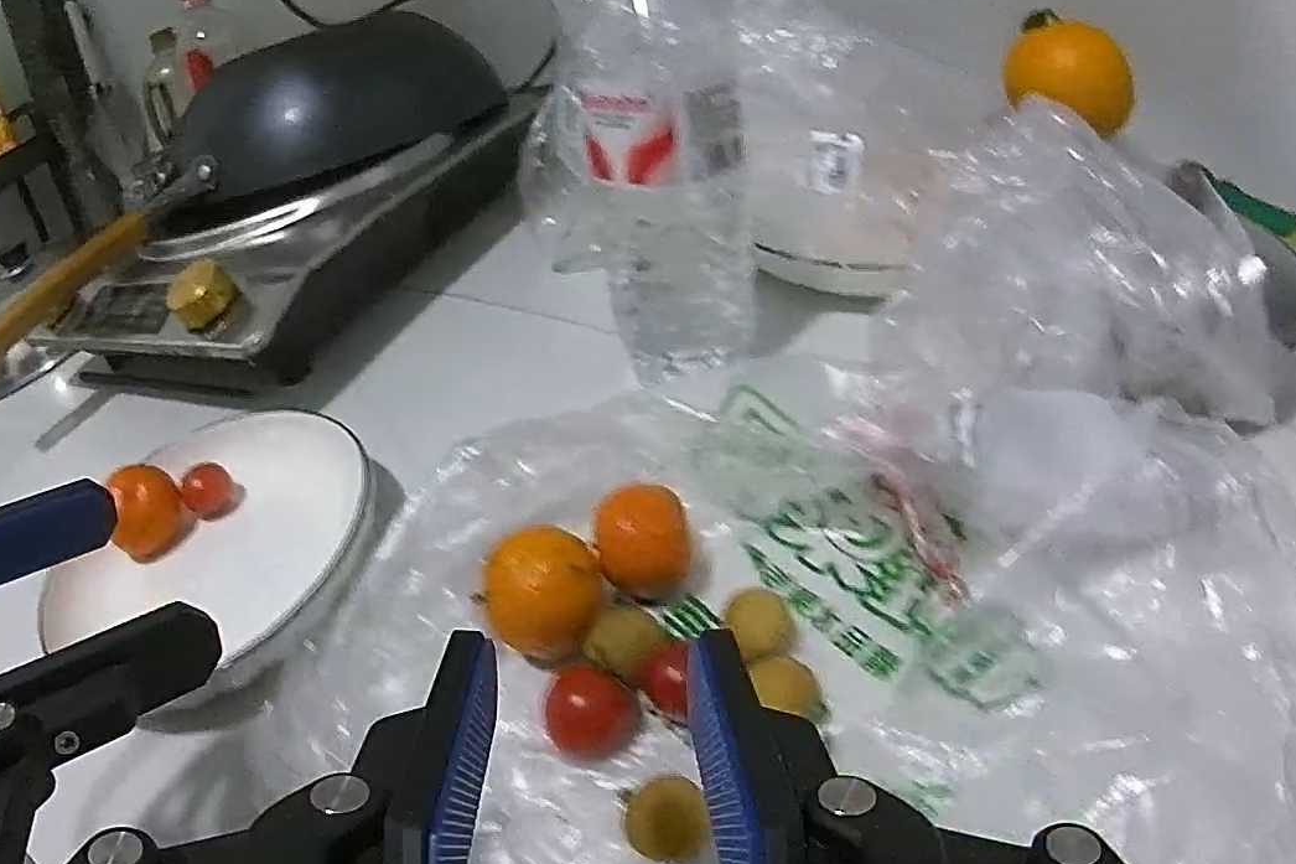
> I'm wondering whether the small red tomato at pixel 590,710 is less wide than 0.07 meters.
yes
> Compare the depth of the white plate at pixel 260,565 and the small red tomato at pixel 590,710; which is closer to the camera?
the small red tomato
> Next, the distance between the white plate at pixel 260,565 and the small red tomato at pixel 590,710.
0.183 meters
